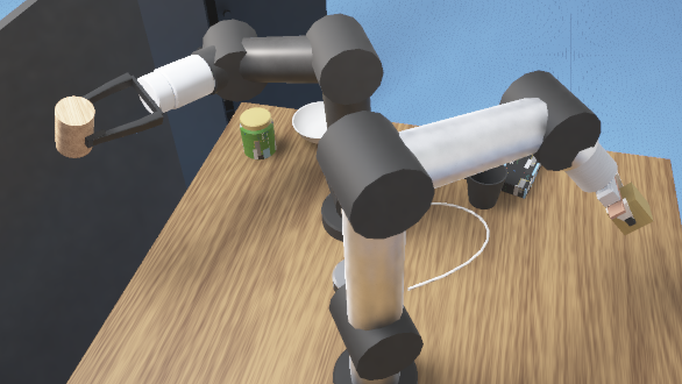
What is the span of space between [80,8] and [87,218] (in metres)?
0.45

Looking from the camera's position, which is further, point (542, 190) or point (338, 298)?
point (542, 190)

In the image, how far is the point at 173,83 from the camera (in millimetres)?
1111

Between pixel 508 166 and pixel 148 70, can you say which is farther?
pixel 148 70

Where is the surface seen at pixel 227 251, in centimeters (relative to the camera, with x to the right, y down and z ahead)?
(-21.6, 11.4, 130.7)

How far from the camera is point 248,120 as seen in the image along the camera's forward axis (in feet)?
4.72

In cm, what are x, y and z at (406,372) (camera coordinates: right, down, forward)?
(10.4, 28.3, 106.3)

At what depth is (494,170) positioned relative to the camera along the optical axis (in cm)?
135.8

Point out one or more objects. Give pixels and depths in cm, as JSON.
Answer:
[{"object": "jar", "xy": [257, 133], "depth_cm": 143.8}, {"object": "cylinder", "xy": [73, 126], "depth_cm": 100.5}, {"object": "cup", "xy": [485, 192], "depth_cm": 131.2}]

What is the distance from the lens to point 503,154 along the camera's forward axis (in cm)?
84.5

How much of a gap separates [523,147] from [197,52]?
59.7 cm

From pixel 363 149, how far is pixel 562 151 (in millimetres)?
342

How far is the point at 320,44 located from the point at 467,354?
1.846ft

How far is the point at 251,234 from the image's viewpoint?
1336 mm

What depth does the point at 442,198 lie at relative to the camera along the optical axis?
4.548 feet

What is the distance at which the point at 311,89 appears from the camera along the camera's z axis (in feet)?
8.70

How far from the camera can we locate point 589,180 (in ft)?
3.17
